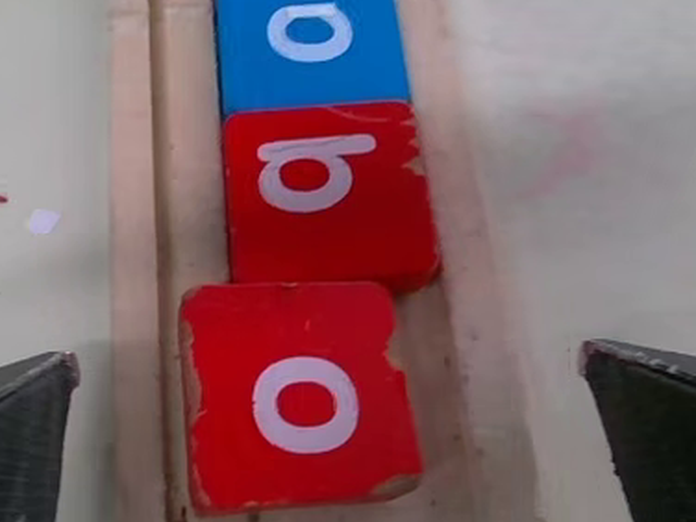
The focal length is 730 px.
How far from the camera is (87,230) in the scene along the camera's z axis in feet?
0.40

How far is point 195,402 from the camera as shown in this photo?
0.10 m

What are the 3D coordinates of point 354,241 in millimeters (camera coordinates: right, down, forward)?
(1, -3, 114)

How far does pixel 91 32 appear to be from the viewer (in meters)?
0.14

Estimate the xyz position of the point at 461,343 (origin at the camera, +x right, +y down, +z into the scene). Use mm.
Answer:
(17, 13, 115)

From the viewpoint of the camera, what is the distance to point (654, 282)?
0.13m

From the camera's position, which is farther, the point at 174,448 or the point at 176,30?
the point at 176,30

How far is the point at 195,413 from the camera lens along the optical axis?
95 millimetres

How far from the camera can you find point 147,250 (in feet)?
0.39

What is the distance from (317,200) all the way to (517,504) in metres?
0.05

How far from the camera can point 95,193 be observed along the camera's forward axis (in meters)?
0.12

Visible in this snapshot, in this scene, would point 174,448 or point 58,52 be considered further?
point 58,52

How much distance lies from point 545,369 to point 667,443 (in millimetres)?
32

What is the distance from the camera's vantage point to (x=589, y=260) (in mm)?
126

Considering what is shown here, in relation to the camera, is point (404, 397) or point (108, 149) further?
point (108, 149)

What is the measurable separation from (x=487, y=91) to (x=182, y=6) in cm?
5.9

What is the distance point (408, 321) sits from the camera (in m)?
0.12

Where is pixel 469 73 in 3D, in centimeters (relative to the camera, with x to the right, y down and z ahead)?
(2.2, -3.4, 14.1)

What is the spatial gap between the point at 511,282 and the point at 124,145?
0.07 meters

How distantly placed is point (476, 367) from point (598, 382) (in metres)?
0.02
